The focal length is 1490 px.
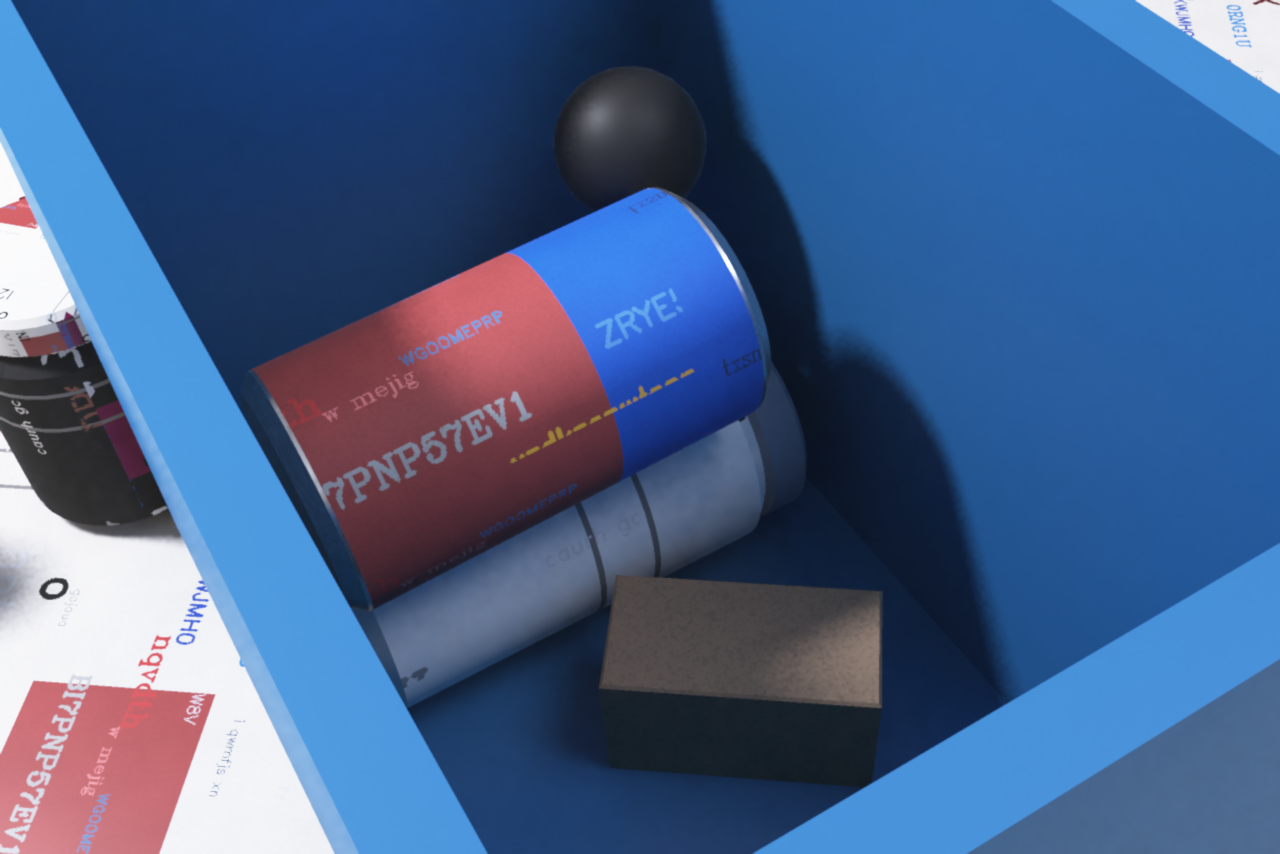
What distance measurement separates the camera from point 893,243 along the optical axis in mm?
382

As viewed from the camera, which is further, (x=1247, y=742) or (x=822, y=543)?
(x=822, y=543)

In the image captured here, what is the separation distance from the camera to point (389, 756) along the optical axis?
7.34 inches

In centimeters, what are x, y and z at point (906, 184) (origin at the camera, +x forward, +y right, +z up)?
(36.4, 6.5, 5.9)

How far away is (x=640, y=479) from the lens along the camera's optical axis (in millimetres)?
419

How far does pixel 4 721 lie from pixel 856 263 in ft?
0.946

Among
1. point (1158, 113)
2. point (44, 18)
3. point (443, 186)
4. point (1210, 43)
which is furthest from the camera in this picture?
point (1210, 43)

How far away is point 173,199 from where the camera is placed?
1.313 feet

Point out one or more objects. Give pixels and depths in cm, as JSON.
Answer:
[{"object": "can", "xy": [510, 392], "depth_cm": 34.9}, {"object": "ball", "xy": [628, 137], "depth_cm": 39.7}]

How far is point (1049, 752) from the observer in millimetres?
182

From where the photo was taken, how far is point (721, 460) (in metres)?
0.428

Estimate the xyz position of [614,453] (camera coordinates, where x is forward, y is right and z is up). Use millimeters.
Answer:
(366, -6, -7)

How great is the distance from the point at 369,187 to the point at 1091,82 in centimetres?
21.9

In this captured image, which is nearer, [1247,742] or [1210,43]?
[1247,742]

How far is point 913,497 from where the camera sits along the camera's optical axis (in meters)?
0.431

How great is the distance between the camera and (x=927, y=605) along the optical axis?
45.3 centimetres

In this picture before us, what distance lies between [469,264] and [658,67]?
8.5cm

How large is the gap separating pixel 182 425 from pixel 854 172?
0.694 feet
